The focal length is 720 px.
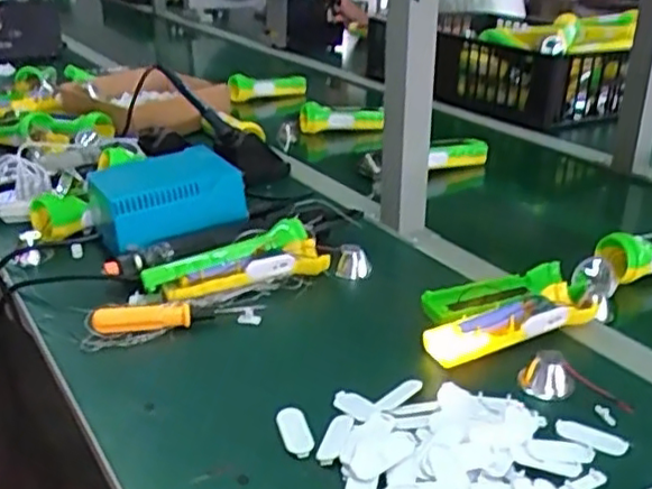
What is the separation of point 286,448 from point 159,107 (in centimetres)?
97.2

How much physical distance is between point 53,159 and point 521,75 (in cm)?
84.8

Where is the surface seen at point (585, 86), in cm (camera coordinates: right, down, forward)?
(54.3, -33.1, 147.7)

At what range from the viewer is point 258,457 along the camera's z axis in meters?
0.504

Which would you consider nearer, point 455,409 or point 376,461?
point 376,461

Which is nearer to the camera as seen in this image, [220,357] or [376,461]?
[376,461]

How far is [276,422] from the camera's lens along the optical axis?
53.6 cm

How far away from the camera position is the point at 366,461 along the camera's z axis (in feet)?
1.585

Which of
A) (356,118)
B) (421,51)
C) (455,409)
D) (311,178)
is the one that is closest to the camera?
(455,409)

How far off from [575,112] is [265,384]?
1072 millimetres

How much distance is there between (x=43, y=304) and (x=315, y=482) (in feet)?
1.173

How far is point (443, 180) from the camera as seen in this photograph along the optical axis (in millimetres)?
1175

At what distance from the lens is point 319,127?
1.280 m

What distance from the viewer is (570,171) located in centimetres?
135.6

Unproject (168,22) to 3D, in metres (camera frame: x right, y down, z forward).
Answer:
(-0.603, -0.853, 2.798)

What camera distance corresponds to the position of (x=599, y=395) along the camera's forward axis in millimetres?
561

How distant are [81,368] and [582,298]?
46.2cm

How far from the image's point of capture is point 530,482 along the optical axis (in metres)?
0.468

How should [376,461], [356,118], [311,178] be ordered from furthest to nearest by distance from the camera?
[356,118] > [311,178] > [376,461]

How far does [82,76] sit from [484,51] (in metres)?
0.753

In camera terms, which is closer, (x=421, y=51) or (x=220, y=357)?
(x=220, y=357)

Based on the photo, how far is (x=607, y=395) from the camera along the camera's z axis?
1.840 feet

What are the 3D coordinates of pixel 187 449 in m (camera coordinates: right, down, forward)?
(-0.099, 0.147, 0.520)
